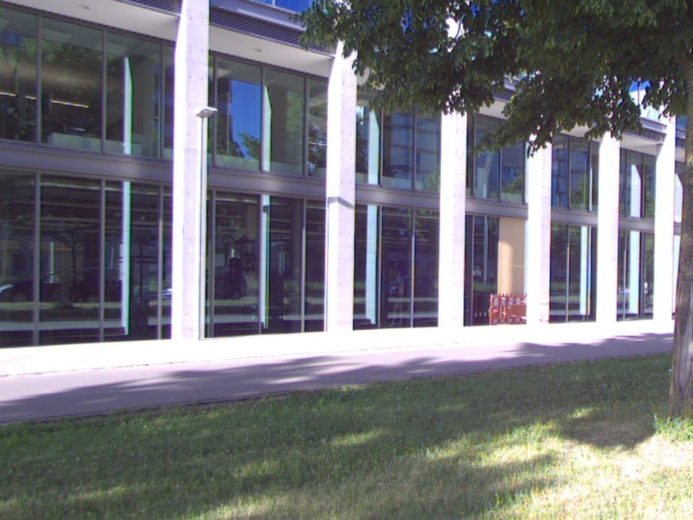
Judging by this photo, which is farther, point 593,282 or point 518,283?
point 593,282

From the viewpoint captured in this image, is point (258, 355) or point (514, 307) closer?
point (258, 355)

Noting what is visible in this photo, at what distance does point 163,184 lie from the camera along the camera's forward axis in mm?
16228

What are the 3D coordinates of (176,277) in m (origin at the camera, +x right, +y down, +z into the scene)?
(-3.48, 0.36, 14.63)

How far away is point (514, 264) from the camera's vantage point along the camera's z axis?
74.6 feet

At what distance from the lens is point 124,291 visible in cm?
1761

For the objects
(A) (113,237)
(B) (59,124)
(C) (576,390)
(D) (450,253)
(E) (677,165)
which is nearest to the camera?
(C) (576,390)

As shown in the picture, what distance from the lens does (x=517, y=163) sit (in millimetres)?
25190

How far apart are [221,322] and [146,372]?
29.0 feet

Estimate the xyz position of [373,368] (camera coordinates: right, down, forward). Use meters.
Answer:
(0.44, 1.65, 10.71)

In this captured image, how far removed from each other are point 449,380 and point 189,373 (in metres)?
3.79

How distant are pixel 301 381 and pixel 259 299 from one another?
8.22 meters

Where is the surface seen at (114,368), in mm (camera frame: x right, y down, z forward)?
(-3372, 1540, 10431)

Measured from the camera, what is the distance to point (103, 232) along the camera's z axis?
613 inches

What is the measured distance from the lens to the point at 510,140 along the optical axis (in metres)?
8.15

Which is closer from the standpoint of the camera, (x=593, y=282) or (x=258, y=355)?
(x=258, y=355)

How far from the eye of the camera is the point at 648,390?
333 inches

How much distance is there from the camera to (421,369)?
10618mm

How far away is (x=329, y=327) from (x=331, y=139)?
174 inches

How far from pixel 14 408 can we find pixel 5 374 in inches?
98.5

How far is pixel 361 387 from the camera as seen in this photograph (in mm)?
9110

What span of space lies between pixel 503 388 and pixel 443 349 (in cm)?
445

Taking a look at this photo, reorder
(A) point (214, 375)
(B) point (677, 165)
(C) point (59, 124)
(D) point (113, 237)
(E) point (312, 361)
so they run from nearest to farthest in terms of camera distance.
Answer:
1. (A) point (214, 375)
2. (E) point (312, 361)
3. (D) point (113, 237)
4. (C) point (59, 124)
5. (B) point (677, 165)
